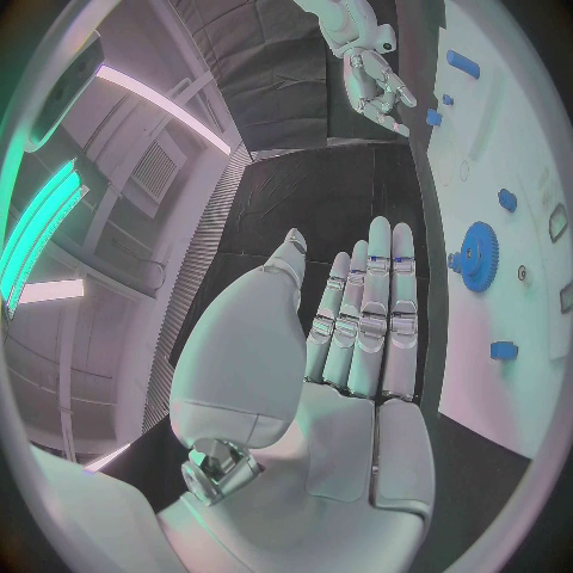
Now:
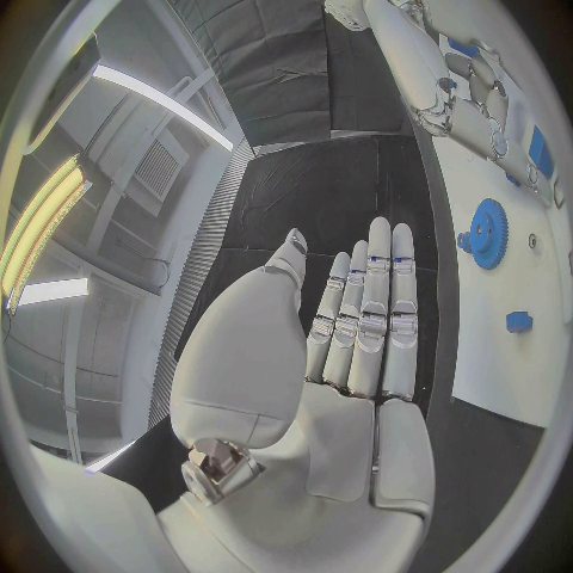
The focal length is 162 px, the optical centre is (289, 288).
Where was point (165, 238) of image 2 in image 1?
[161, 240]
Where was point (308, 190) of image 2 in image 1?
[304, 197]
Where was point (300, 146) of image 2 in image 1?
[297, 152]
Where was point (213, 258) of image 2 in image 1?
[209, 262]
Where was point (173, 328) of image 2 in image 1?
[168, 332]
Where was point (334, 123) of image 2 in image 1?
[331, 131]
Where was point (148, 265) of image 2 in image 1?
[144, 267]
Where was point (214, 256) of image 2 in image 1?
[210, 259]
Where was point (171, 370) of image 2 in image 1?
[165, 373]
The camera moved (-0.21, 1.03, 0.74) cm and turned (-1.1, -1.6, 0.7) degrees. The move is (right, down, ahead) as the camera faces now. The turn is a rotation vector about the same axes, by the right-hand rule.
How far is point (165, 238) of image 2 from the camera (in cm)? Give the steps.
In image 1: (161, 240)
Lens distortion: too large to triangulate
Estimated depth ≈ 153.7 cm
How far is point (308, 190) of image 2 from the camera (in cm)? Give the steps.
In image 1: (304, 197)
Lens distortion: too large to triangulate
Estimated depth ≈ 92.0 cm
